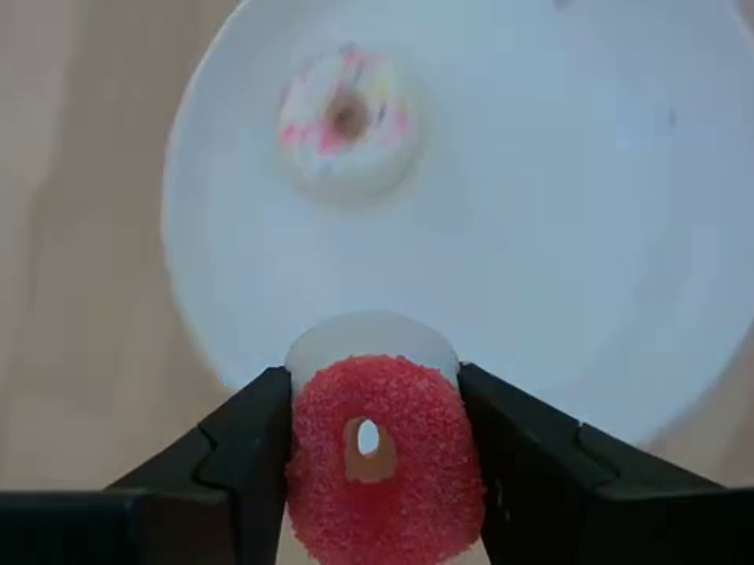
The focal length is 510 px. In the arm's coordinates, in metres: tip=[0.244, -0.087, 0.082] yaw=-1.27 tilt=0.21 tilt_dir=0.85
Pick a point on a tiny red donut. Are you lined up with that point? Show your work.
Tiny red donut: at (380, 460)
Going straight down, the gripper lands at: (365, 375)
Offset right in the image ≈ 0.004 m
Offset up in the image ≈ -0.005 m
Image right, in the arm's axes = (cos(yaw), sin(yaw)) = (cos(-1.27), sin(-1.27)) = (0.296, -0.955)
Image up, in the arm's axes = (-sin(yaw), cos(yaw)) = (0.955, 0.296)
Move = offset right · image right + offset up · image up = 0.004 · (0.296, -0.955) + (-0.005) · (0.955, 0.296) = (-0.004, -0.005) m
New position = tip + move = (0.244, -0.087) + (-0.004, -0.005) = (0.240, -0.092) m
Length of the move = √((-0.004)² + (-0.005)²) = 0.006 m
Lined up (within 0.02 m)? 0.006 < 0.02, so yes
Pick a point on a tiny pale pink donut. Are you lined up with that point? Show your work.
Tiny pale pink donut: at (347, 116)
Going straight down, the gripper lands at: (365, 375)
Offset right in the image ≈ -0.009 m
Offset up in the image ≈ 0.065 m
Image right, in the arm's axes = (cos(yaw), sin(yaw)) = (cos(-1.27), sin(-1.27)) = (0.296, -0.955)
Image up, in the arm's axes = (-sin(yaw), cos(yaw)) = (0.955, 0.296)
Move = offset right · image right + offset up · image up = -0.009 · (0.296, -0.955) + 0.065 · (0.955, 0.296) = (0.059, 0.028) m
New position = tip + move = (0.244, -0.087) + (0.059, 0.028) = (0.303, -0.059) m
Length of the move = √(0.059² + 0.028²) = 0.065 m
Lined up (within 0.02 m)? 0.065 ≥ 0.02, so no
